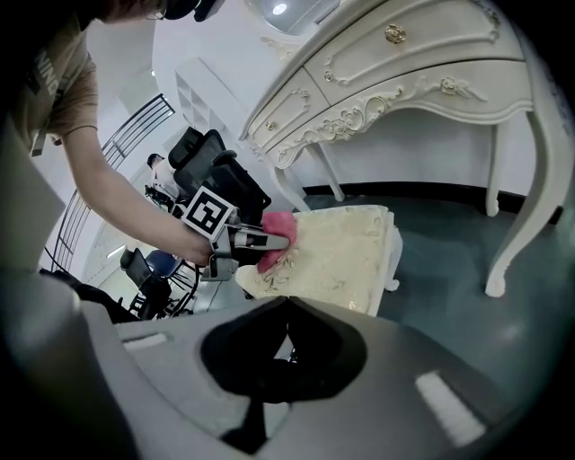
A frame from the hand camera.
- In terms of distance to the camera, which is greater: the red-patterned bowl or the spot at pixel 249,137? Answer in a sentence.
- This photo doesn't show any red-patterned bowl.
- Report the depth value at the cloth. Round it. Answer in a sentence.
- The distance between the lens and the cloth is 28 cm.
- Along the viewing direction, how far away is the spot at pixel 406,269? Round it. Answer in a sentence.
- Relative to the camera, the spot at pixel 406,269 sits at a depth of 45 cm.
